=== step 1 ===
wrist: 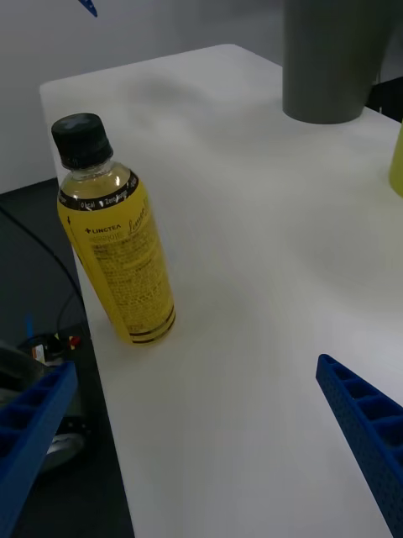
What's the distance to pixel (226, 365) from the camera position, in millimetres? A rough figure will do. Depth: 295 millimeters.
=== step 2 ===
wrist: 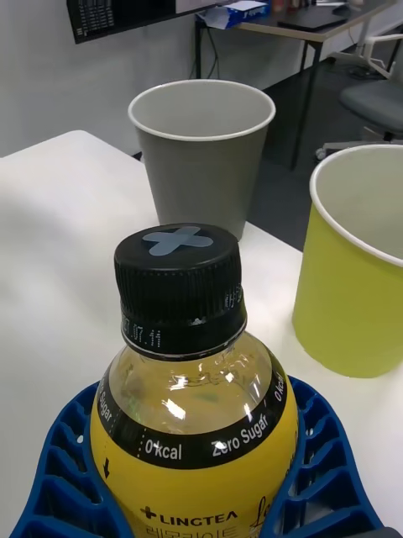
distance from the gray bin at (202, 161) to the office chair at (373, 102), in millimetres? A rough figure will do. 1763 millimeters or so.
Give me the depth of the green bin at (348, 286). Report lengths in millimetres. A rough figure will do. It's 313 millimeters away.
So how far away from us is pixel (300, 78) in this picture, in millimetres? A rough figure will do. Maybe 3166 millimeters.
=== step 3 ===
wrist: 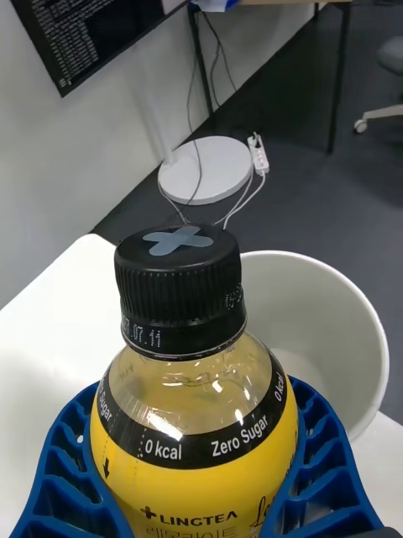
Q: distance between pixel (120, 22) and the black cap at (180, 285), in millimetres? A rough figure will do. Best guess: 1413 millimeters.
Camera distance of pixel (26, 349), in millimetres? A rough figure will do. It's 634 millimeters away.
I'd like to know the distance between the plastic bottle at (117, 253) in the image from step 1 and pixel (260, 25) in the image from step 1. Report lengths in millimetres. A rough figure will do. They're about 2150 millimeters apart.
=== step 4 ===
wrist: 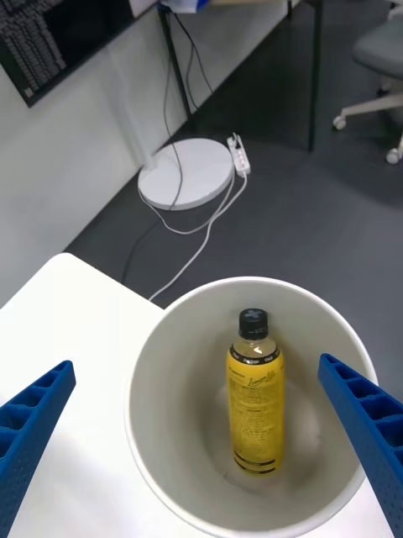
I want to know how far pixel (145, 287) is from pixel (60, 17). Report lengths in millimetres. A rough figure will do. They're about 1011 millimeters apart.
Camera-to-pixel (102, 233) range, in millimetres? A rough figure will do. It's roughly 1775 millimeters from the lens.
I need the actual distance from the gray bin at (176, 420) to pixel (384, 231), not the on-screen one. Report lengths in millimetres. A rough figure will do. 1357 millimeters
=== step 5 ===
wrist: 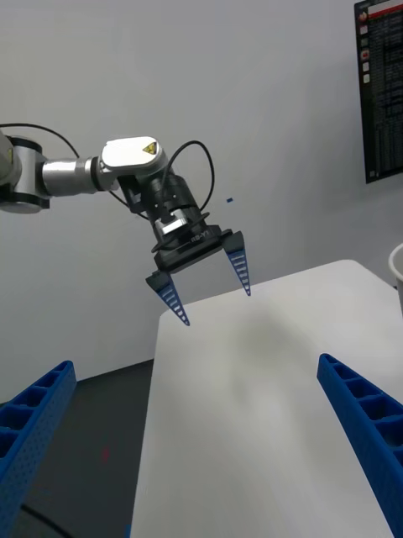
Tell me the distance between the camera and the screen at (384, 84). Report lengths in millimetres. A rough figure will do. I'd estimate 1264 millimeters.
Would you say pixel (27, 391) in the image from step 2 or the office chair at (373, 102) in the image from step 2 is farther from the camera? The office chair at (373, 102) in the image from step 2 lies farther out.
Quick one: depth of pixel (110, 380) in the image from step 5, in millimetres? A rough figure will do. Maybe 2006 millimeters.
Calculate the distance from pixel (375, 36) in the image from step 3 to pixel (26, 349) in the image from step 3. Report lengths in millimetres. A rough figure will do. Straight line: 3115 millimeters.
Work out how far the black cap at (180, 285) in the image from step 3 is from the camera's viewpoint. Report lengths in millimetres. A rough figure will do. Depth: 85 millimeters.
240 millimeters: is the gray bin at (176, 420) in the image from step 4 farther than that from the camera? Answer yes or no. yes
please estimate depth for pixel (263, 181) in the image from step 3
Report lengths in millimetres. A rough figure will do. Its depth is about 1784 millimeters.
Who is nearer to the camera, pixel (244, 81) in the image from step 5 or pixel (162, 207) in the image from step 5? Pretty sure it's pixel (162, 207) in the image from step 5.
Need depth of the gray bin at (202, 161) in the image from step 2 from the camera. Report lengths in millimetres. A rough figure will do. 425 millimeters, roughly.
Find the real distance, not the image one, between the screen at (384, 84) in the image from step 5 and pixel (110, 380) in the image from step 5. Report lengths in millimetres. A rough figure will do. Roughly 2012 millimeters in a straight line.
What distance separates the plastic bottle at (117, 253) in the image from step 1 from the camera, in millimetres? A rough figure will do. I'd estimate 227 millimeters.
